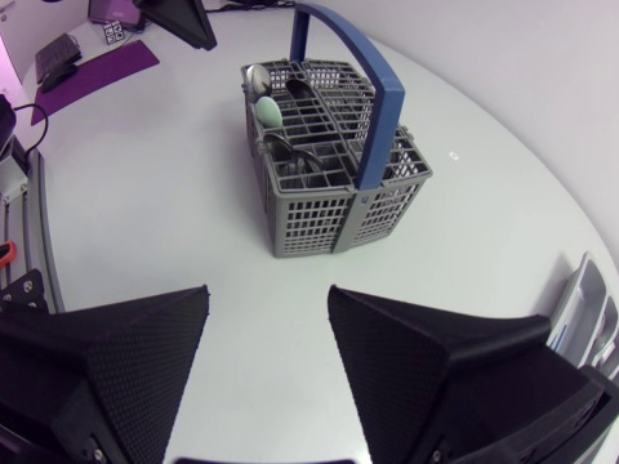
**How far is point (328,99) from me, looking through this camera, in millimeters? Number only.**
293

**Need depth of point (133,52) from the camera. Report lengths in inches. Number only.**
22.5

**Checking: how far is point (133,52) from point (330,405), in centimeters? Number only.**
87.3

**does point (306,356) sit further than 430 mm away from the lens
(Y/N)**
N

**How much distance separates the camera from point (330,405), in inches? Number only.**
9.7

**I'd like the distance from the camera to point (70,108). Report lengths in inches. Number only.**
17.1

